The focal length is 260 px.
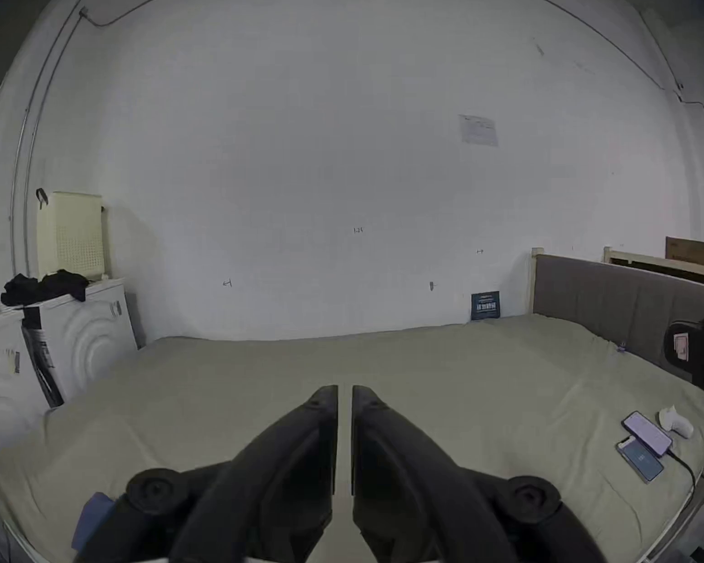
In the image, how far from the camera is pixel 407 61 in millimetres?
1007

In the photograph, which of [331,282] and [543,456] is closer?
[543,456]

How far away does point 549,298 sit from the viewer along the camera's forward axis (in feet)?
3.34

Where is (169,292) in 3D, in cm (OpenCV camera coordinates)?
(-95.8, 6.0, 113.2)

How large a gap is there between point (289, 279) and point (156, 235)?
0.78 meters

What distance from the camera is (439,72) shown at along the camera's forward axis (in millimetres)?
1022

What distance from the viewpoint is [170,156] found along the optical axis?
1021 millimetres

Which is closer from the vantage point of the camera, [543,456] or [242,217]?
[543,456]

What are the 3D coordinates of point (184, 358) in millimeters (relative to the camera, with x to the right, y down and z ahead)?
(-695, 321, 896)

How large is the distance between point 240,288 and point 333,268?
1.495 feet

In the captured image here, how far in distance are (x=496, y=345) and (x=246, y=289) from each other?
3.623 feet

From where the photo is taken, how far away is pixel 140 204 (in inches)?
41.25

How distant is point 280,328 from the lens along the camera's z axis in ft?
3.90

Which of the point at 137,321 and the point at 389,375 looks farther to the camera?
the point at 137,321

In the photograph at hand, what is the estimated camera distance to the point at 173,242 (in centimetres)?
109.6

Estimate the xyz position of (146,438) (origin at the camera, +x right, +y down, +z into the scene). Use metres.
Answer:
(-0.506, 0.390, 0.419)

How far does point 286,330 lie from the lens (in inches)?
46.92

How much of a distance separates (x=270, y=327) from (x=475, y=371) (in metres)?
0.91

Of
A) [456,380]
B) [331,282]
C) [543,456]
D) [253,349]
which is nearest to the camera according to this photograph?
[543,456]

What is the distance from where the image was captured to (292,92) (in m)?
1.01

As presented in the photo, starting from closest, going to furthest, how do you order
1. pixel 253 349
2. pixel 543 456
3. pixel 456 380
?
pixel 543 456 → pixel 456 380 → pixel 253 349

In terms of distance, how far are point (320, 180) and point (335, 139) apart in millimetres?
211

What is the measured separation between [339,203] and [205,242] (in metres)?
0.67
